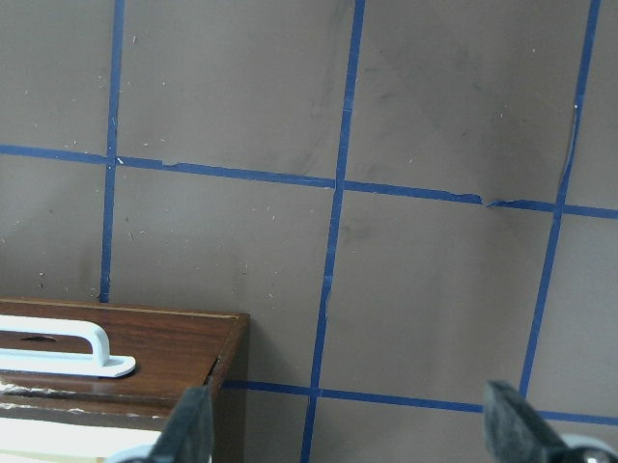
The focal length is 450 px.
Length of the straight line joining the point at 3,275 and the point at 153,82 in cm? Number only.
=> 27.1
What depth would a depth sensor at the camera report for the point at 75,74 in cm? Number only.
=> 46.1
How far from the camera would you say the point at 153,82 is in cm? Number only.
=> 46.2
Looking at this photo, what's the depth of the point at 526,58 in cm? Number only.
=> 45.7
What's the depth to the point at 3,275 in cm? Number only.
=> 49.4
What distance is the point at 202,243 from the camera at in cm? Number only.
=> 48.7
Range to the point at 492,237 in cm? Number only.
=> 48.5
